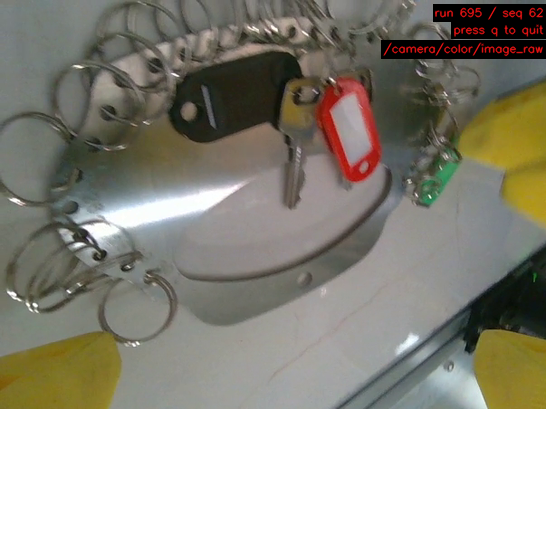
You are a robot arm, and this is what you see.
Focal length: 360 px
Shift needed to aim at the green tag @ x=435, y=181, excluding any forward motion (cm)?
right by 8.2, then up by 0.1
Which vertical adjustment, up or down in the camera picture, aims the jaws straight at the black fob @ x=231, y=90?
up
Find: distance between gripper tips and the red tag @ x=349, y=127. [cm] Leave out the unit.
9.2
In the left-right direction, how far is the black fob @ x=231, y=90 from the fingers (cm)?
left by 2.1
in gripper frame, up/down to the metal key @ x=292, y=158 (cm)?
up by 3.1
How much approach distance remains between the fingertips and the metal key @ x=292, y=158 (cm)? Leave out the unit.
6.9
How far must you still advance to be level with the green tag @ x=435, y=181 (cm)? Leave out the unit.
12.7
